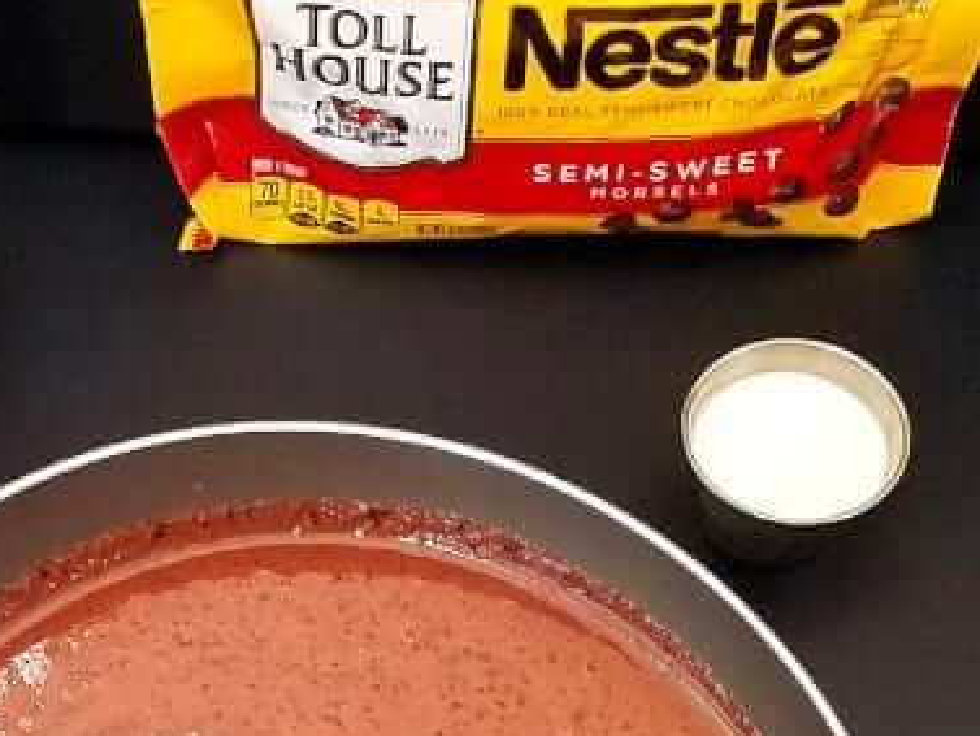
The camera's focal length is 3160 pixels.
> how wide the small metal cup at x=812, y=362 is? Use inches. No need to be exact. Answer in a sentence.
The span of the small metal cup at x=812, y=362 from edge to edge is 2 inches.
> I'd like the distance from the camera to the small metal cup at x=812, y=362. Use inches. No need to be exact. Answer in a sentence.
The picture puts the small metal cup at x=812, y=362 at a depth of 32 inches.
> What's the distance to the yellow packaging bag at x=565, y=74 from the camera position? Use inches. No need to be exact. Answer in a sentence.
From the viewpoint of this photo, the yellow packaging bag at x=565, y=74 is 31 inches away.
